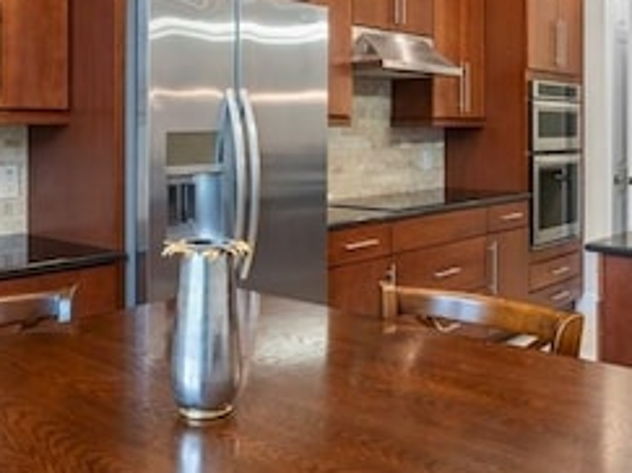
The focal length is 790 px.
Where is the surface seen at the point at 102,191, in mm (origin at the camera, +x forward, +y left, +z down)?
(2719, 725, -166)

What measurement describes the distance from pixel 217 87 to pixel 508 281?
255 centimetres

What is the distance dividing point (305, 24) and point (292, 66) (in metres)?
0.20

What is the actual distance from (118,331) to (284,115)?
1.62 m

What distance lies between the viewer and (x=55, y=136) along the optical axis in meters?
2.91

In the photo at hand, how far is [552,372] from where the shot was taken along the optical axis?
4.70 ft

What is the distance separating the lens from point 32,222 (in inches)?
120

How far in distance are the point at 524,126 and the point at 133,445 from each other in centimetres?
416

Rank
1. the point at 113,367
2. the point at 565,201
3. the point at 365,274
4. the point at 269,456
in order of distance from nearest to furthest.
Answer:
the point at 269,456, the point at 113,367, the point at 365,274, the point at 565,201

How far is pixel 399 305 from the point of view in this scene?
184 cm

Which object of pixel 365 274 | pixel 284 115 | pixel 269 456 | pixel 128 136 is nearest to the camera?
pixel 269 456

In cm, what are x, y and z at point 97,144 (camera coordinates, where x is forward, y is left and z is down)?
(272, 75, -33)

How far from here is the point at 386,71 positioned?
4268 mm

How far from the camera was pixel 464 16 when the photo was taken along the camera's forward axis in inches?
192

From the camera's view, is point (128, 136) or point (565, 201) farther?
point (565, 201)

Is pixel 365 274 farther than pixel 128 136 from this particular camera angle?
Yes

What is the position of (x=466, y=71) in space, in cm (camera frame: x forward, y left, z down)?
(490, -95, -105)

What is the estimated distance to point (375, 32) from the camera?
4.19 m

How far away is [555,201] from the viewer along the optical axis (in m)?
5.13

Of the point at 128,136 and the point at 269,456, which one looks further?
the point at 128,136

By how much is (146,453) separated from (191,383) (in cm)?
12

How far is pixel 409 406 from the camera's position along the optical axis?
1259 mm

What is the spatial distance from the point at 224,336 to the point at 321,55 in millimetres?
2334
